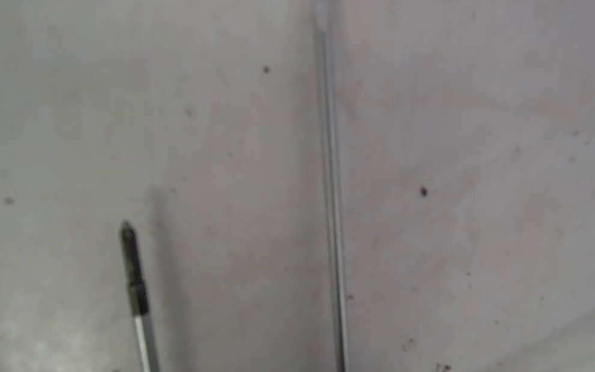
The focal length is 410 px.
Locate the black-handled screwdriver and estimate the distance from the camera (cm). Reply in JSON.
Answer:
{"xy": [335, 244], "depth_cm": 7.9}

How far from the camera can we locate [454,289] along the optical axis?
8.5 cm

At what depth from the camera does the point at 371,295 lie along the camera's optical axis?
82 mm

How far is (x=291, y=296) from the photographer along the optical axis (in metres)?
0.08

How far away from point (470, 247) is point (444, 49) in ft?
0.12

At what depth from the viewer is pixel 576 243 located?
0.285ft

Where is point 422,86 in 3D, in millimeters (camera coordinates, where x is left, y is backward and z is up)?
(-23, -76, 17)

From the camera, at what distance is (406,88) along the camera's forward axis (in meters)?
0.07

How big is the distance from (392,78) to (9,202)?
6.6 cm

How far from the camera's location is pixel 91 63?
0.07m

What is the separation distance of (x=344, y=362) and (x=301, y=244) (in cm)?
2.7

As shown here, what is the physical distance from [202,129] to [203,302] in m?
0.03

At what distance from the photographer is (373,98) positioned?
0.245 feet

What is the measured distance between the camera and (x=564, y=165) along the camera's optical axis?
0.08 meters

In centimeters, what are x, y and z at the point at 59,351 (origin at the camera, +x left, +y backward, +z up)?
(4.3, -7.5, -2.8)
